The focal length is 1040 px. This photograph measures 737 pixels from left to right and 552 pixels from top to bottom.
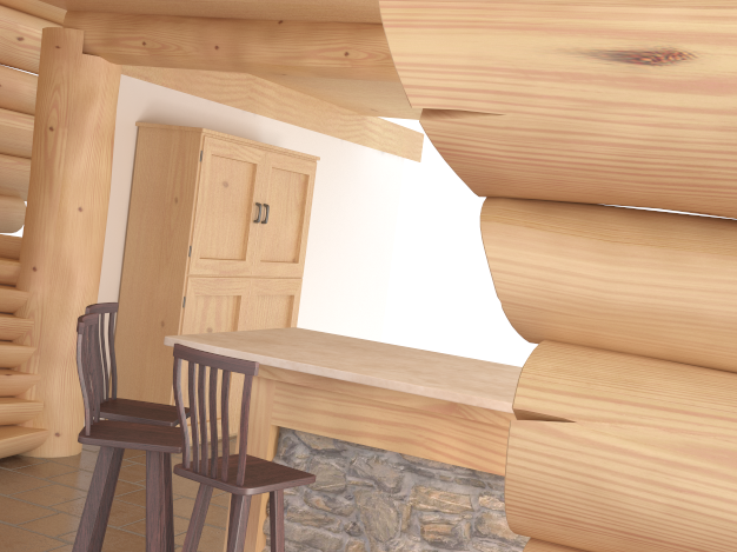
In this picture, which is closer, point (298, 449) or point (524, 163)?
point (524, 163)

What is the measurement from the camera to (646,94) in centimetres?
215

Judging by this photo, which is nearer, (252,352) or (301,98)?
(252,352)

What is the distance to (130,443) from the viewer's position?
4.23 m

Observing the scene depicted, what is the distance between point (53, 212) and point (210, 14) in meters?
1.73

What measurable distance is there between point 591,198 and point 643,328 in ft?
1.03

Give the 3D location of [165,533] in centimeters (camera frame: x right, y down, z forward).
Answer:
(-89, 113, 458)

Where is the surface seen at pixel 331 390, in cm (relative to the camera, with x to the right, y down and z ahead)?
(-15, 47, 432)

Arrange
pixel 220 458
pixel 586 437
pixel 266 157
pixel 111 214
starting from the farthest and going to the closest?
pixel 266 157 > pixel 111 214 > pixel 220 458 > pixel 586 437

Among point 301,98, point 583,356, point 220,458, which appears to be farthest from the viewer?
point 301,98

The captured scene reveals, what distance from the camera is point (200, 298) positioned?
7.94 metres

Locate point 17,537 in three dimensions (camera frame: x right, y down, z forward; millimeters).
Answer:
(-1840, 1369, 5460)

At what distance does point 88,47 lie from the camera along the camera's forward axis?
706cm

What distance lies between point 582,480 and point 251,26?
16.0 feet

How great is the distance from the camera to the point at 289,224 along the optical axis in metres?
9.02

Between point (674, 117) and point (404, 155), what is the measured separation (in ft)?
34.0

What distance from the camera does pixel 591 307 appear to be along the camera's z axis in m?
2.33

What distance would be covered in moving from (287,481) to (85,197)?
12.8 feet

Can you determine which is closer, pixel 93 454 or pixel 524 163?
pixel 524 163

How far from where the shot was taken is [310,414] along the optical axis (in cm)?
441

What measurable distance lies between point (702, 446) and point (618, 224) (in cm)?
54

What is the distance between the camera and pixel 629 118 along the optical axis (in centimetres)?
216

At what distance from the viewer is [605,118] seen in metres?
2.18
